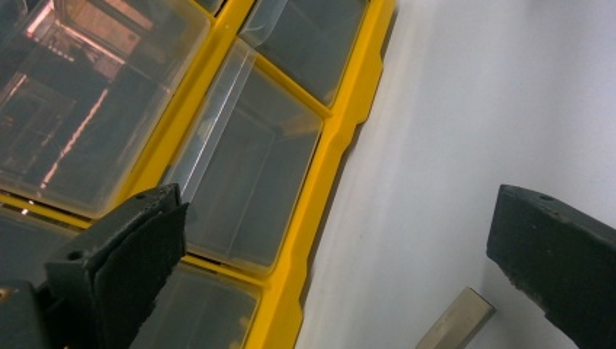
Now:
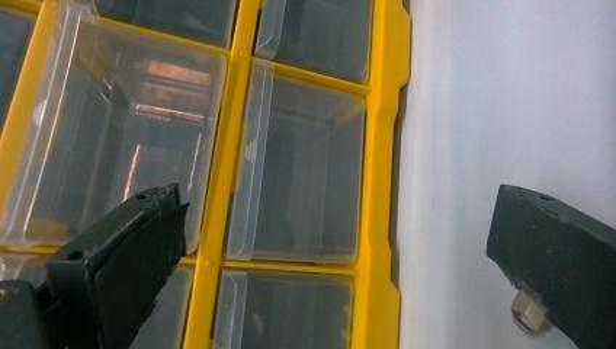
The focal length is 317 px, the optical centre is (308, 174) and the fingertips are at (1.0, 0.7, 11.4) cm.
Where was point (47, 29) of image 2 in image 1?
out of view
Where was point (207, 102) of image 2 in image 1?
[173, 59]
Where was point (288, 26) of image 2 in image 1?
[278, 25]
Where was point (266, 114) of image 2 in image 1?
[235, 97]
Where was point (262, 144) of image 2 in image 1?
[220, 127]
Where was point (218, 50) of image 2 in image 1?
[204, 12]
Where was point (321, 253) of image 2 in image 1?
[230, 255]
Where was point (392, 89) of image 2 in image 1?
[351, 122]
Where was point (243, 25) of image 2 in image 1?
[237, 2]
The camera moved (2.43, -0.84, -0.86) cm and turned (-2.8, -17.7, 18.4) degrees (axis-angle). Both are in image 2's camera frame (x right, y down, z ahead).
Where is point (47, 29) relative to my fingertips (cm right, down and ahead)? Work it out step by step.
Same point in image 1: out of view, so can't triangulate
Estimated depth ≈ 15.7 cm
Right of the camera ≈ -13.1 cm
Down from the camera ≈ -7.3 cm
Offset = (right, down, depth) − fingertips = (-13.1, -7.3, 15.7) − (1.0, 0.7, 11.4) = (-14.1, -8.0, 4.3) cm
If I closed now, would that point be between the fingertips? no
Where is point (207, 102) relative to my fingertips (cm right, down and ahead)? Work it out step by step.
Same point in image 1: (173, 59)
Lens distortion: small
With the camera's turn undone = (173, 59) rotated by (2.8, 17.7, -18.4) degrees = (247, 83)
Disparity in x = 247 − 207 = 40 px
Pixels from centre = 247 − 308 = -61 px
Depth = (focal length × move right − pixels from centre × move ahead) ÷ disparity = (317 × 2.43 − (-61) × (-0.86)) ÷ 40 = (770.31 − 52.46) ÷ 40 = 717.85 ÷ 40 = 17.9 cm
Right of the camera = (x − centre x) × depth ÷ focal length = (207 − 308) × 17.9 ÷ 317 = -5.7 cm
Down from the camera = (y − centre y) × depth ÷ focal length = (102 − 174) × 17.9 ÷ 317 = -4.1 cm
Offset = (right, down, depth) − fingertips = (-5.7, -4.1, 17.9) − (1.0, 0.7, 11.4) = (-6.7, -4.8, 6.5) cm
If I closed now, would that point be between the fingertips? no
